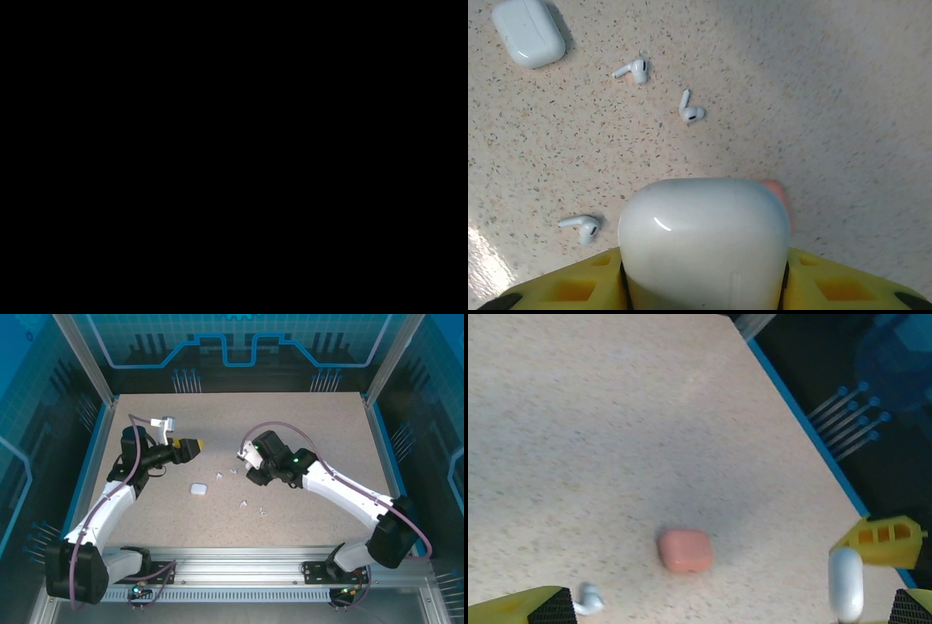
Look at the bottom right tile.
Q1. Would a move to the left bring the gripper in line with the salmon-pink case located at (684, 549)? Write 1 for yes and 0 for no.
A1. 1

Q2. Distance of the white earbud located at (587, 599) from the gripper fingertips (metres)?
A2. 0.268

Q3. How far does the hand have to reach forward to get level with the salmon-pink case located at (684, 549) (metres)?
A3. 0.252

